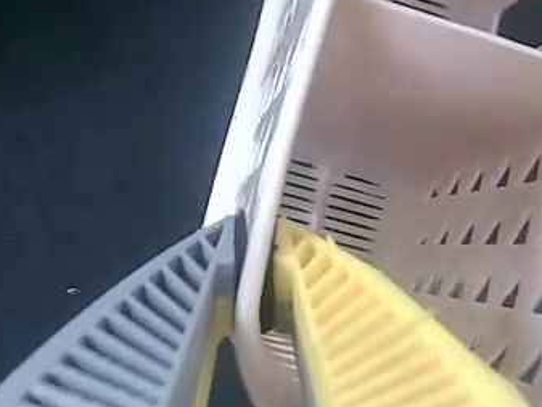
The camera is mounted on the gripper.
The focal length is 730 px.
what's the real distance the surface at (118, 250) to the surface at (103, 115)
(A) 6.5 inches (B) 3.9 inches (C) 2.3 inches (D) 1.4 inches
C
Quick one: the surface at (312, 189) or the surface at (113, 377), which is farther out from the camera?
(A) the surface at (312, 189) (B) the surface at (113, 377)
A
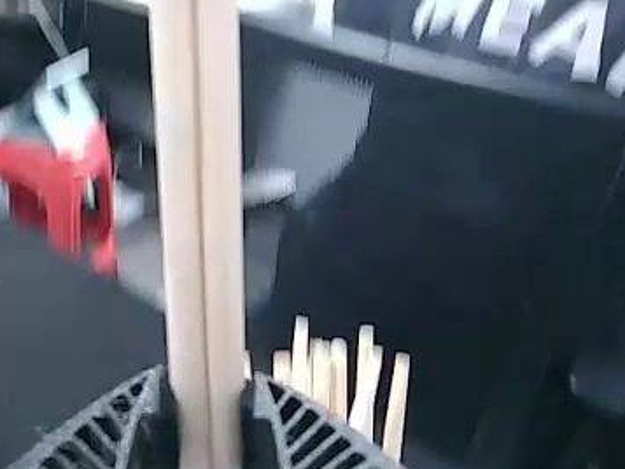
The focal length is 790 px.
what's the real distance the surface at (70, 163) to the red stool seen at (44, 182)
(A) 5.7 inches (B) 3.0 inches
B
Quick one: the surface at (519, 121) or the red stool seen at (44, 182), which is farther out from the camera?
(A) the surface at (519, 121) (B) the red stool seen at (44, 182)
B
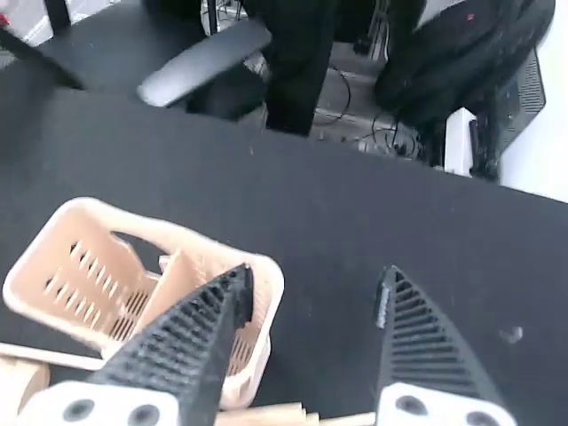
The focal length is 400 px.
what's the real distance the surface at (24, 70) to the surface at (470, 303)
(A) 158.1 inches (B) 23.5 inches (C) 44.4 inches (D) 83.8 inches
B
Quick one: the surface at (506, 211) or the surface at (24, 70), which is farther out from the camera?
(A) the surface at (24, 70) (B) the surface at (506, 211)
A
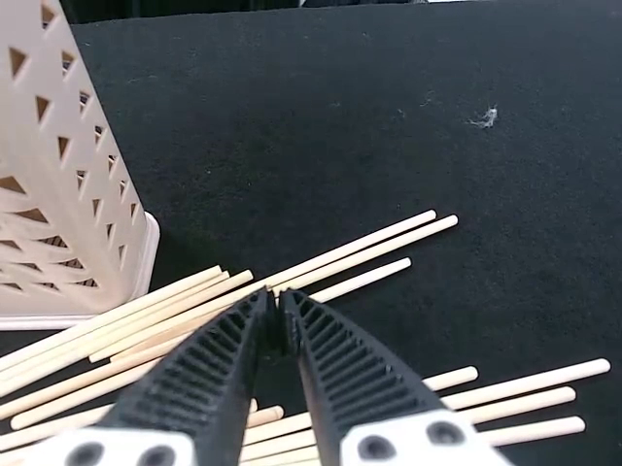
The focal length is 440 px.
what's the real distance the basket seen at (58, 185) to the chopsticks seen at (360, 256)
(A) 10.5 inches (B) 5.6 inches
B
Quick one: the surface at (93, 410) or the chopsticks seen at (360, 256), which is farther out from the camera?
(A) the chopsticks seen at (360, 256) (B) the surface at (93, 410)
A
